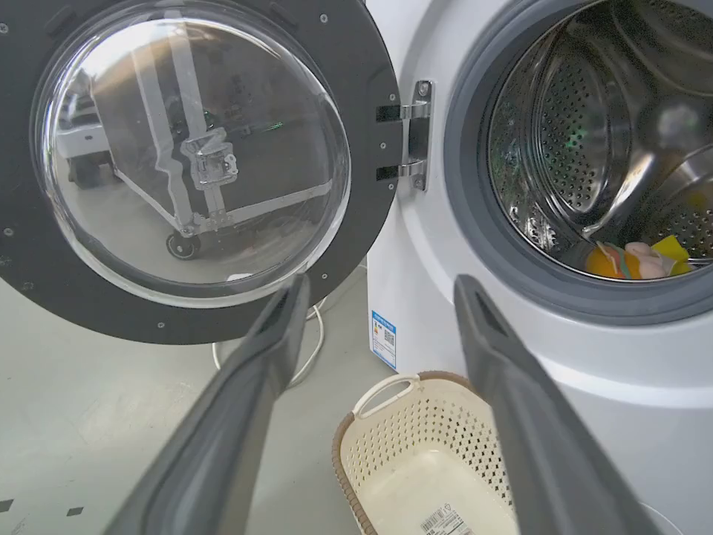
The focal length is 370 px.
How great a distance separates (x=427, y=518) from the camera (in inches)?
20.16

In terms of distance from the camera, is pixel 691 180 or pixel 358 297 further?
pixel 358 297

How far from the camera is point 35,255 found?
351mm

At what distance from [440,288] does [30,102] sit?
490mm

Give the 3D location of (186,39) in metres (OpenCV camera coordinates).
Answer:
(-0.144, -0.194, 0.307)

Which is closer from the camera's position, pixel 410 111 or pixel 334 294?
pixel 410 111

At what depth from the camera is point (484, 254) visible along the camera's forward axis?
0.471 m

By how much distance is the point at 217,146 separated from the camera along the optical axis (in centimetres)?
34.2

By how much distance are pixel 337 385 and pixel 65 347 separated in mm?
674

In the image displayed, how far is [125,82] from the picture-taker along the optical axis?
308 mm

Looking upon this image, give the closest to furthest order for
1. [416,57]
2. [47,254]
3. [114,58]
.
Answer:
[114,58] → [47,254] → [416,57]

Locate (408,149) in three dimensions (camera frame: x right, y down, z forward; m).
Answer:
(0.069, -0.156, 0.477)

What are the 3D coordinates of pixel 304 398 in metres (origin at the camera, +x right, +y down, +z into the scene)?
(-0.100, 0.255, 0.713)

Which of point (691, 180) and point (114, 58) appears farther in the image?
point (691, 180)

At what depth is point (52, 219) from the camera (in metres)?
0.343

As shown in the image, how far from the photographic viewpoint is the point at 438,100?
444mm

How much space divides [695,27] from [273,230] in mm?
634

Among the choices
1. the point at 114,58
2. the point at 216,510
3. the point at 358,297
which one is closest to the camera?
the point at 216,510

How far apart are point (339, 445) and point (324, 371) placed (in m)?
0.312

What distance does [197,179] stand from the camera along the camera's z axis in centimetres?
34.9

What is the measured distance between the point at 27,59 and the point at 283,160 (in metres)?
0.216

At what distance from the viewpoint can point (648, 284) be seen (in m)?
0.350

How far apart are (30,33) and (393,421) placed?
1.932 ft
